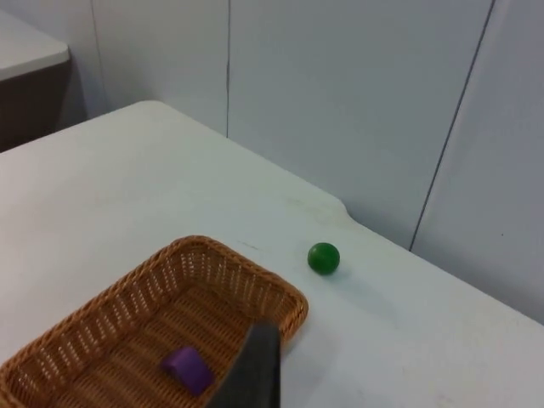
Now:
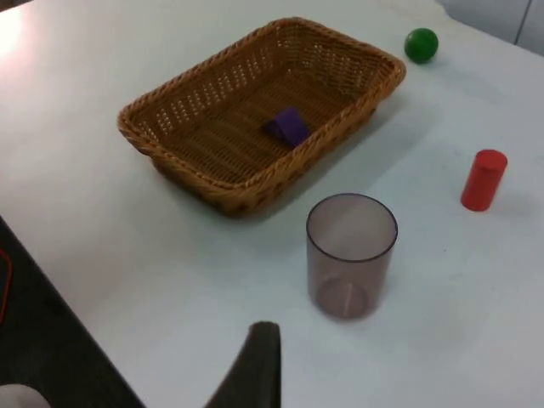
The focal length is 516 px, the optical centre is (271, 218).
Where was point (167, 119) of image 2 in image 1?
[53, 365]
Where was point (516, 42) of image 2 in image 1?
[411, 247]
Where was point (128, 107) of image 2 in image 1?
[7, 365]
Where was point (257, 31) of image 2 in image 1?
[159, 254]
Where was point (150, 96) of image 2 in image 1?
[33, 347]
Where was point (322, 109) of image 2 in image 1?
[226, 336]
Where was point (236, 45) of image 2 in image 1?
[136, 272]
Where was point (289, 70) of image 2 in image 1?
[193, 286]
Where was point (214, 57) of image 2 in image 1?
[111, 288]
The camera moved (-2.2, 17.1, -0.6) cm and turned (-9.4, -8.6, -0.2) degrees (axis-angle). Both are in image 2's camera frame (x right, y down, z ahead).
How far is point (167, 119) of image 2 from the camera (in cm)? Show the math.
In image 1: (53, 365)
Lens distortion: small
With the camera's turn undone = (53, 365) rotated by (9.4, 8.6, 0.2) degrees = (144, 271)
Parallax in y = 271 − 119 = 152 px
Pixels from centre = 271 − 218 = 53 px
Depth = (focal length × move down − pixels from centre × move ahead) ÷ parallax = (516 × 17.1 − 53 × (-0.6)) ÷ 152 = (8823.6 − (-31.8)) ÷ 152 = 8855.4 ÷ 152 = 58.3 cm
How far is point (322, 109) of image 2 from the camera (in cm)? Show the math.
In image 1: (226, 336)
Lens distortion: small
With the camera's turn undone = (226, 336) rotated by (9.4, 8.6, 0.2) degrees = (304, 249)
Parallax in y = 249 − 109 = 140 px
Pixels from centre = 249 − 218 = 31 px
Depth = (focal length × move down − pixels from centre × move ahead) ÷ parallax = (516 × 17.1 − 31 × (-0.6)) ÷ 140 = (8823.6 − (-18.6)) ÷ 140 = 8842.2 ÷ 140 = 63.2 cm
